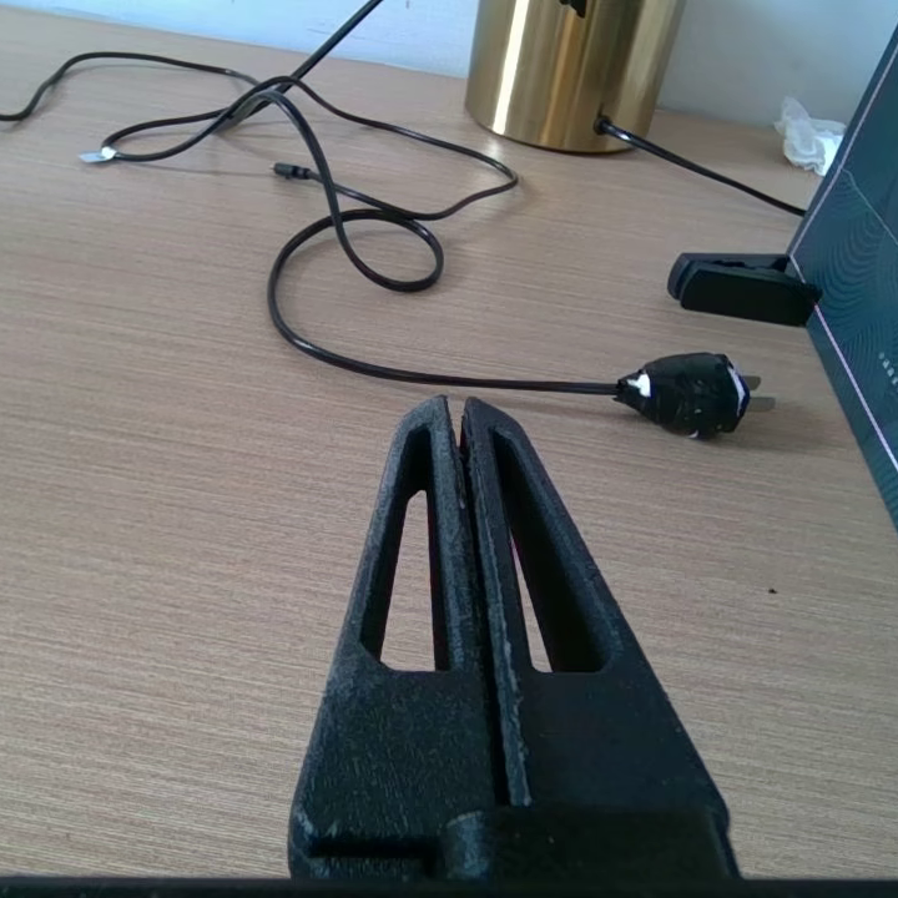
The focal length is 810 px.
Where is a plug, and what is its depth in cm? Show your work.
Position in the image: (687, 391)
Opposite edges: (615, 395), (752, 395)
Size in the image = 752 - 615 = 137 px
Physical size ≈ 5.2 cm
Depth = focal length × physical size / size in the image = 810 × 5.2 / 137 = 30.7 cm
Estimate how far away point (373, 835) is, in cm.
6.4
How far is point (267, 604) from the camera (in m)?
0.232
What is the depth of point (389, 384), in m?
0.318
